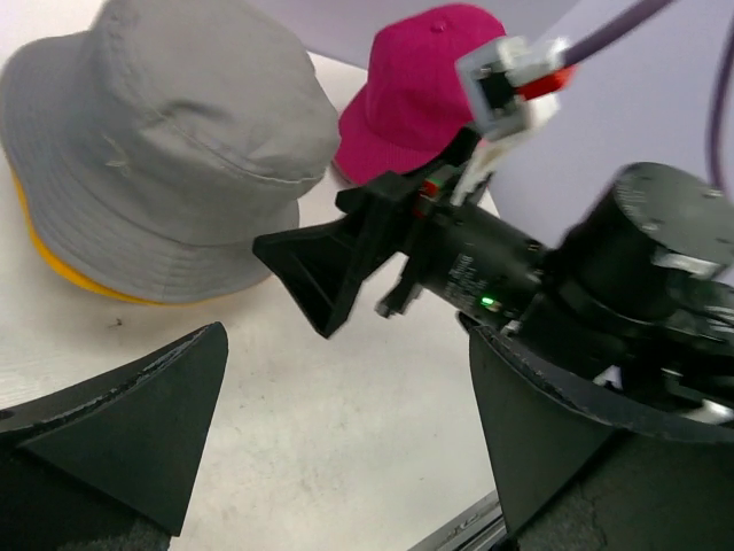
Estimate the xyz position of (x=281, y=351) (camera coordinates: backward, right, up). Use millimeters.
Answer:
(-474, -87, -75)

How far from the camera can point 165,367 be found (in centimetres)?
10.4

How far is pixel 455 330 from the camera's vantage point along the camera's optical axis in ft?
2.181

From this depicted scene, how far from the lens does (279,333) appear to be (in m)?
0.482

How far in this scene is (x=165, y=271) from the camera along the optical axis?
30.7cm

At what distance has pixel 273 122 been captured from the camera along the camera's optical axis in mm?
273

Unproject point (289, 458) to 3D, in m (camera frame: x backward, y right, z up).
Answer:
(-0.434, -0.072, -0.171)

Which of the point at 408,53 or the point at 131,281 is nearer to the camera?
the point at 131,281

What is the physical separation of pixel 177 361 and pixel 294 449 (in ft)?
1.189

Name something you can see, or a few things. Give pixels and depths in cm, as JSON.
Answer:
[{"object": "yellow bucket hat", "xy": [63, 268], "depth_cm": 29.3}]

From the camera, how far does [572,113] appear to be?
83.4 cm

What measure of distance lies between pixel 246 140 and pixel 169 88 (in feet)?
0.153

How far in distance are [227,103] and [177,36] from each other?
0.046m

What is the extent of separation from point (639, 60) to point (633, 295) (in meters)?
0.759

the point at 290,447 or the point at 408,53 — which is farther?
the point at 408,53

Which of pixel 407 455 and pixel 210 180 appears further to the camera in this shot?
pixel 407 455

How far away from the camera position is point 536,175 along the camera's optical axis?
89.5 cm

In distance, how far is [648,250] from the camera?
0.558 ft
